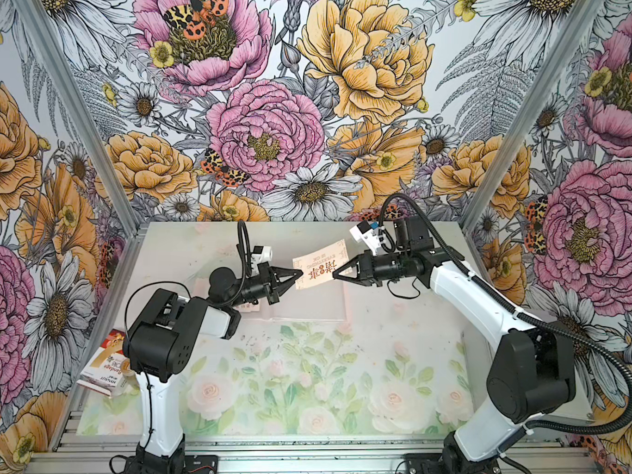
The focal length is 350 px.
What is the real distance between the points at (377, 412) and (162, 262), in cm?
77.1
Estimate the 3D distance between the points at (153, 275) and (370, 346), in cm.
68.6
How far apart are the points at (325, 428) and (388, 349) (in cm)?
26.9
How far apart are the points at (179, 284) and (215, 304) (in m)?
0.23
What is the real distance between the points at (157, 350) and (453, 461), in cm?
58.4
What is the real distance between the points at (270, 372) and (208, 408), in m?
0.17
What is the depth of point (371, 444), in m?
0.82
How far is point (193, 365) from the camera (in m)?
0.92
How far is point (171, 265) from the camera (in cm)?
113.2
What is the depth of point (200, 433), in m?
0.81
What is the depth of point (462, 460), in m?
0.65
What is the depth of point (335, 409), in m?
0.84
